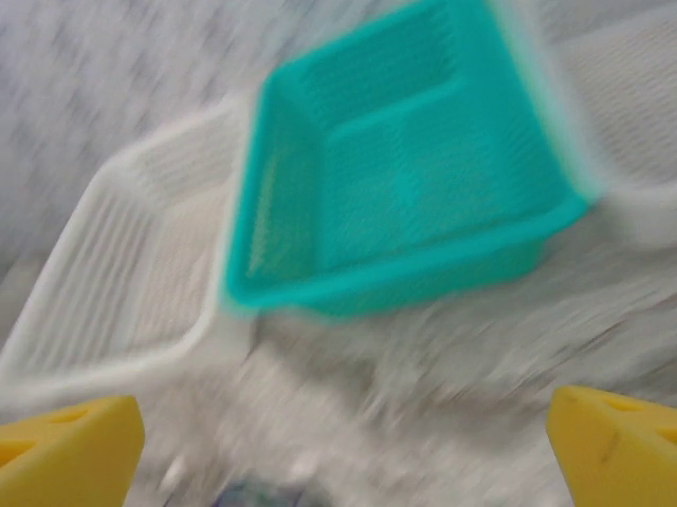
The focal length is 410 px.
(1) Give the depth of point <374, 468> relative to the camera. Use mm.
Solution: I'd estimate 296 millimetres.
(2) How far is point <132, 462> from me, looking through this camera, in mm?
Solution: 91 millimetres.
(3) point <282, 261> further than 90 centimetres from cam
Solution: No
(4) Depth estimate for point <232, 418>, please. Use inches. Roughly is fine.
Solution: The depth is 15 inches.
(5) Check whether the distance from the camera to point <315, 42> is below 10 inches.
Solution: No
